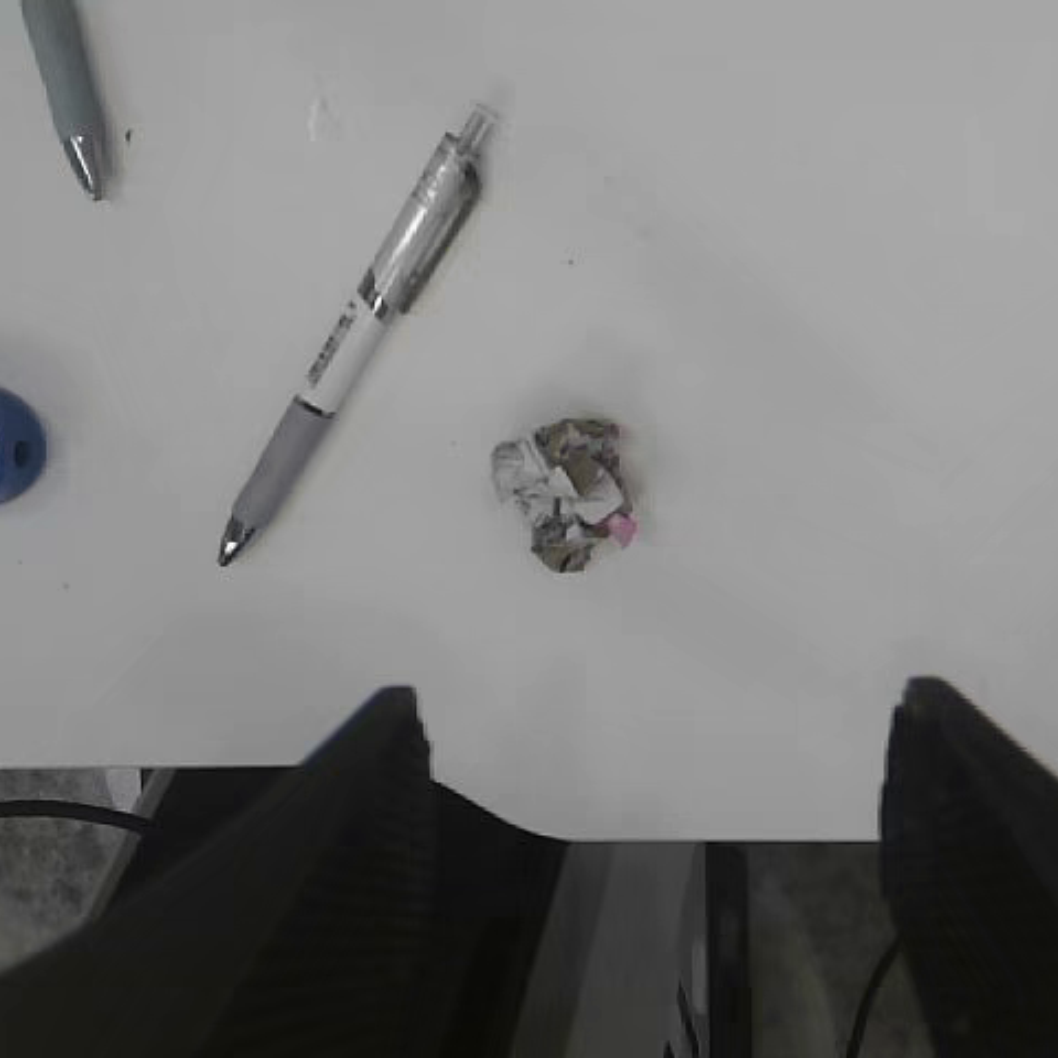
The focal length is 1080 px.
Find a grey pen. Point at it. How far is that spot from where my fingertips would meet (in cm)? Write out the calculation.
Where the fingertips would meet: at (650, 713), depth ≈ 12.1 cm
Grey pen: at (444, 197), depth ≈ 29.4 cm
Forward = object depth - fingertip depth = 29.4 - 12.1 = 17.3 cm
Right of the fingertips ≈ -5.8 cm
Down from the fingertips ≈ -10.4 cm
Total distance = √(forward² + right² + down²) = √(17.3² + (-5.8)² + (-10.4)²) = 21.0 cm
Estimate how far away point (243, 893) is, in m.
0.076
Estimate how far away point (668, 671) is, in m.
0.319
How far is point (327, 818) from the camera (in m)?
0.087
